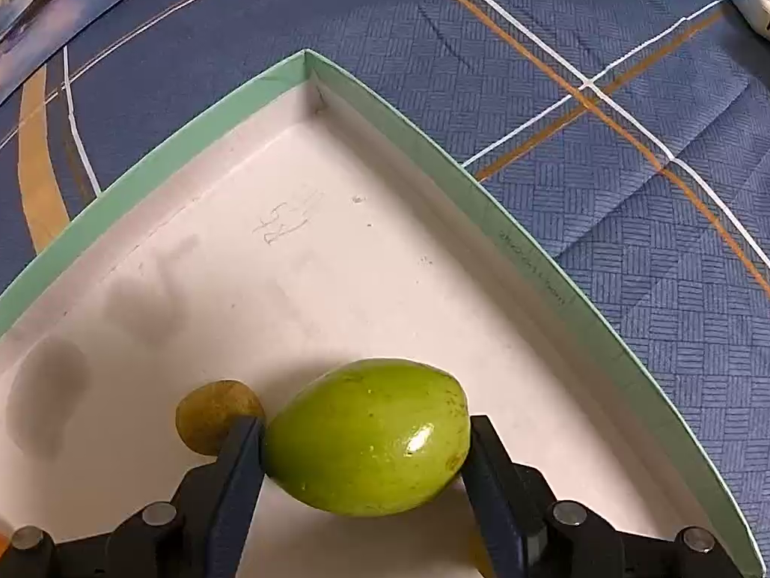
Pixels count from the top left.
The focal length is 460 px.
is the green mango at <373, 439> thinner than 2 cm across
no

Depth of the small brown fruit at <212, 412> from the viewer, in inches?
roughly 5.0 in

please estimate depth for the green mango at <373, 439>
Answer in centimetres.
roughly 9.6 cm

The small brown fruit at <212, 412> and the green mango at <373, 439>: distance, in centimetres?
roughly 5.6 cm

